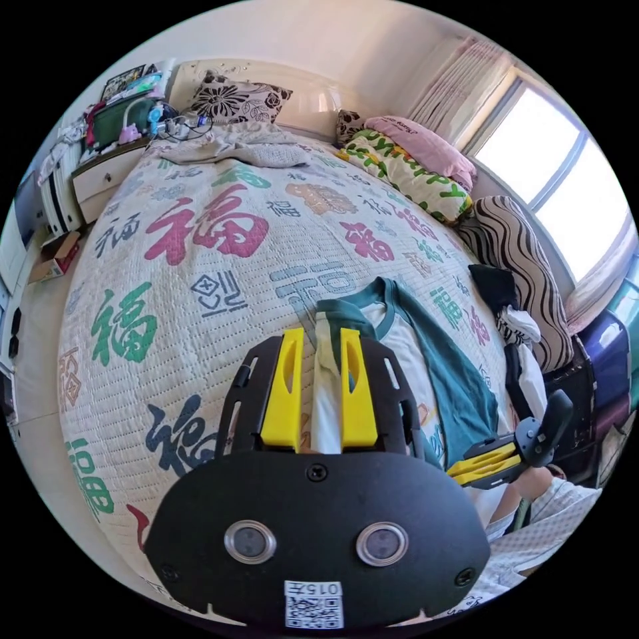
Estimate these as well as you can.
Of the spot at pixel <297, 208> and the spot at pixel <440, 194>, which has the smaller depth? The spot at pixel <297, 208>.
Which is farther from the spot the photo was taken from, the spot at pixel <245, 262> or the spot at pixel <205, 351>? The spot at pixel <245, 262>.
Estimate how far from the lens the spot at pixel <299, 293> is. Approx. 9.4 inches.
